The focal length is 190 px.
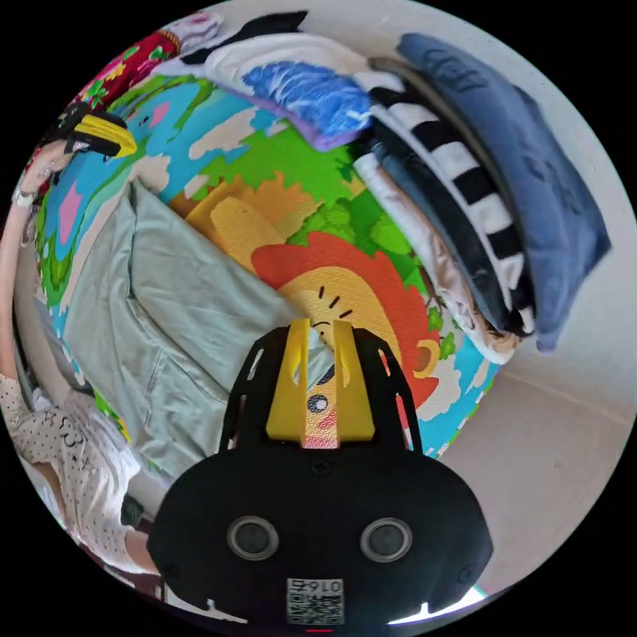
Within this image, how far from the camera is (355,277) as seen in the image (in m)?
0.27

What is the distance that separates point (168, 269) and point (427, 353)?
1.469 ft

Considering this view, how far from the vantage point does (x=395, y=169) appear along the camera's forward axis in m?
0.20

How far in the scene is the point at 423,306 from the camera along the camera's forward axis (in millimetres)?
305

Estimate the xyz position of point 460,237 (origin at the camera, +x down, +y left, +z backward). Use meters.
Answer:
(-0.113, -0.180, -0.187)

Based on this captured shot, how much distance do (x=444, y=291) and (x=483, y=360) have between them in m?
0.27

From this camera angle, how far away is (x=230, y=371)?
9.26 inches

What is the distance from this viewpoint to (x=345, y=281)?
0.27 metres

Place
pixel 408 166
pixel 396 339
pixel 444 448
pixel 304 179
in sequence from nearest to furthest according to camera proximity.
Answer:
pixel 408 166 < pixel 304 179 < pixel 396 339 < pixel 444 448

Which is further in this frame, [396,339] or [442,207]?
[396,339]

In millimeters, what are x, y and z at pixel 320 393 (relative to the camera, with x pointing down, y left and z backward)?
(107, 1, -278)

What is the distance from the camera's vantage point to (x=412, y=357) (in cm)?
30.9

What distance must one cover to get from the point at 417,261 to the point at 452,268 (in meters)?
0.07

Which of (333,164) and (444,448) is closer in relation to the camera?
(333,164)

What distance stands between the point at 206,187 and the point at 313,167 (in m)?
0.17

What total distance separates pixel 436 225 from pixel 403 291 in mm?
119

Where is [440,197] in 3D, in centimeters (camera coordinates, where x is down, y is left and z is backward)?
(-15.6, -14.7, -16.9)

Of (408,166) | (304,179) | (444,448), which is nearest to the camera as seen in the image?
(408,166)

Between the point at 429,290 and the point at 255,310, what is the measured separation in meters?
0.30

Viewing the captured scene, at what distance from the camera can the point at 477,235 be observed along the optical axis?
16.2 cm

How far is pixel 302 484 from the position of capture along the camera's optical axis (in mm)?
40

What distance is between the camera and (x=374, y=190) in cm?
24.5

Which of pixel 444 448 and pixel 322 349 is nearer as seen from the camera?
pixel 322 349
